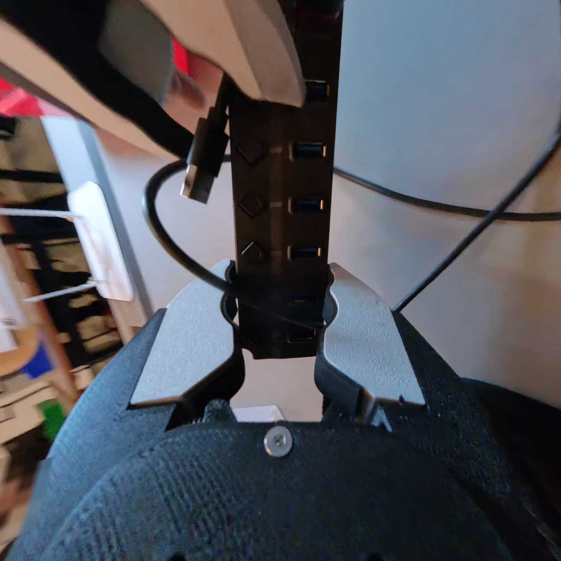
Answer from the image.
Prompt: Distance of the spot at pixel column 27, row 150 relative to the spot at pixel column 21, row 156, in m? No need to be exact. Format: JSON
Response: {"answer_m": 0.2}

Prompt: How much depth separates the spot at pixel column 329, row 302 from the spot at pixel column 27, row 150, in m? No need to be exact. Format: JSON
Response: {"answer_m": 2.5}

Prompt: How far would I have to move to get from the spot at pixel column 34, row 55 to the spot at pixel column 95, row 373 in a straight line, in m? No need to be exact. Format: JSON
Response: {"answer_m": 4.2}

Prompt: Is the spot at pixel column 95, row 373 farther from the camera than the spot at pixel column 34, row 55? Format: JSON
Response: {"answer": true}

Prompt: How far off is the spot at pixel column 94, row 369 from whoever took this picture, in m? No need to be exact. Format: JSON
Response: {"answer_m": 3.2}

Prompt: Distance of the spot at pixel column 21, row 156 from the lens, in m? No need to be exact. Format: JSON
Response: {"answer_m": 2.7}

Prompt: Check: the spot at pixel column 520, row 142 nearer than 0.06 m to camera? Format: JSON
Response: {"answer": false}

